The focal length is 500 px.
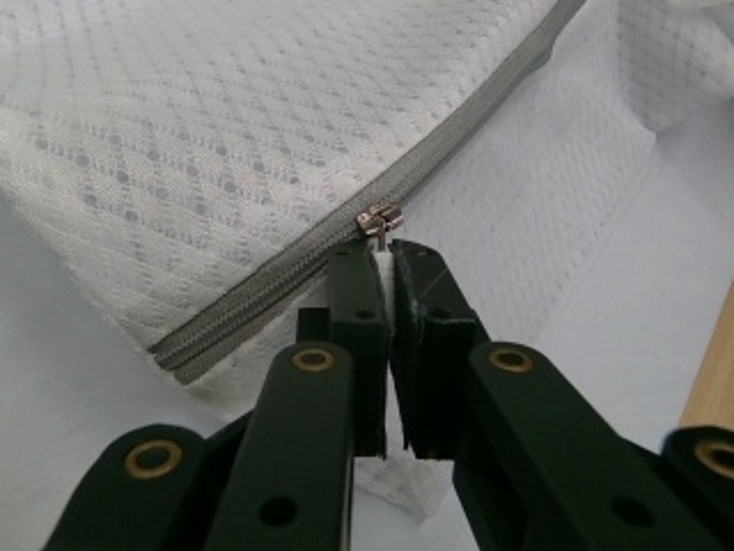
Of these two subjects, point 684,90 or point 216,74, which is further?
point 684,90

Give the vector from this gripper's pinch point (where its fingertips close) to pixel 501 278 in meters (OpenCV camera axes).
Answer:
(0.046, -0.001, 0.070)

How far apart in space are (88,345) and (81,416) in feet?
0.056

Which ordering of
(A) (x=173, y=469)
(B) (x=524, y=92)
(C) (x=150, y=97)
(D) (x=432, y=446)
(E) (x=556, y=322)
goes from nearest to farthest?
(A) (x=173, y=469), (D) (x=432, y=446), (C) (x=150, y=97), (E) (x=556, y=322), (B) (x=524, y=92)

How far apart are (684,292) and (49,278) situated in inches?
9.47

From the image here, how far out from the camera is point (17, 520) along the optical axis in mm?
101

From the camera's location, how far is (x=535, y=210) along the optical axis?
20.2 cm

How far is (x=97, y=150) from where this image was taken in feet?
0.373

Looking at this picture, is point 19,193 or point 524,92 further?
point 524,92

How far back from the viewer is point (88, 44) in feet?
0.439

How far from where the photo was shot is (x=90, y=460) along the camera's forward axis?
0.364ft

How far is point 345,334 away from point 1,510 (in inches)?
3.47

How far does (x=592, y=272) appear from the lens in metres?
0.204

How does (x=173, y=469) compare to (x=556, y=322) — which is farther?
(x=556, y=322)

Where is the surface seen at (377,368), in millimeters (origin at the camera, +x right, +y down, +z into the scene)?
(1, 15, 81)

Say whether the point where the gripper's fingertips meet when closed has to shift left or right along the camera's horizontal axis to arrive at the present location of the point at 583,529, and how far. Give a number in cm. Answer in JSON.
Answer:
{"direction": "right", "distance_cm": 1.9}

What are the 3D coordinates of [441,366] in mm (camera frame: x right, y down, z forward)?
(12, 14, 80)

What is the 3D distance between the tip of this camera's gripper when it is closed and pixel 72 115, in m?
0.087

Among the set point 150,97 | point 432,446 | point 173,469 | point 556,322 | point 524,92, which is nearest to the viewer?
point 173,469

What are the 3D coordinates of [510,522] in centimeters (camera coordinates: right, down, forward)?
(1.9, 3.2, 6.7)

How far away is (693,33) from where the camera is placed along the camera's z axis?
233 millimetres

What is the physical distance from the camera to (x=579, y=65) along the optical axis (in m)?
0.240

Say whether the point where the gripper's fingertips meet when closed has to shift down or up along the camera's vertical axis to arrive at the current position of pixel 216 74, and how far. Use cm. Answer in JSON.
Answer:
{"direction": "up", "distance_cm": 5.6}

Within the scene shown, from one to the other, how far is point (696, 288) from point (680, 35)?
4.50 inches

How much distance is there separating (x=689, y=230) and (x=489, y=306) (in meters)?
0.129

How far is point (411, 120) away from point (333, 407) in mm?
94

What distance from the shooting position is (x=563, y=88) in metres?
0.233
